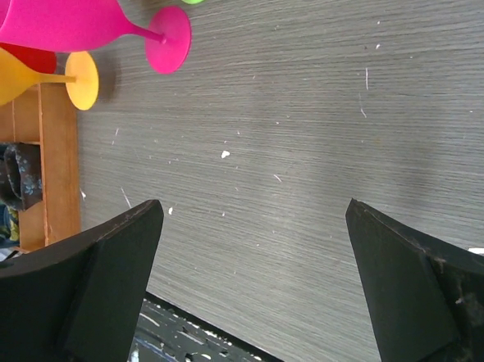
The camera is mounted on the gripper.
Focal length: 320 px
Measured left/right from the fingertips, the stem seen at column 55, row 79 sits 0.25 metres to the left.
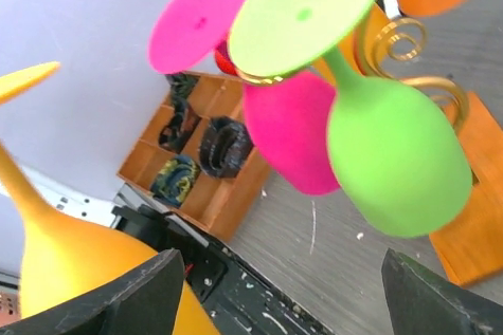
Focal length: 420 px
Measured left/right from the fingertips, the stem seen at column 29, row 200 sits 0.10 metres to the left.
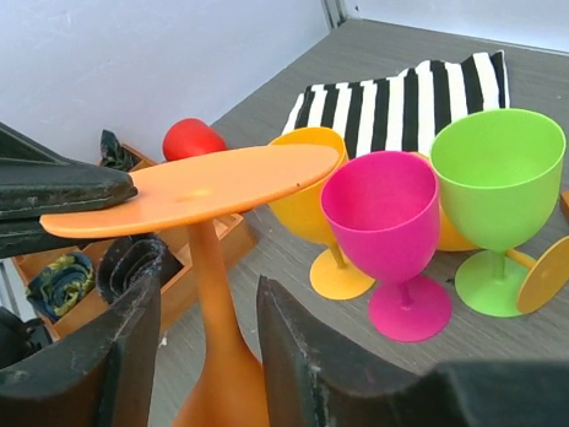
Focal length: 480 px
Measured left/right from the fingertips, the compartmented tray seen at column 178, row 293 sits 0.04 metres to the left.
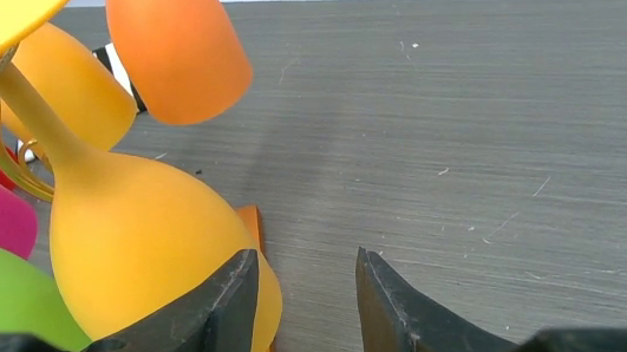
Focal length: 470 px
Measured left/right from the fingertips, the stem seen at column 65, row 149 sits 0.08 metres to the left.
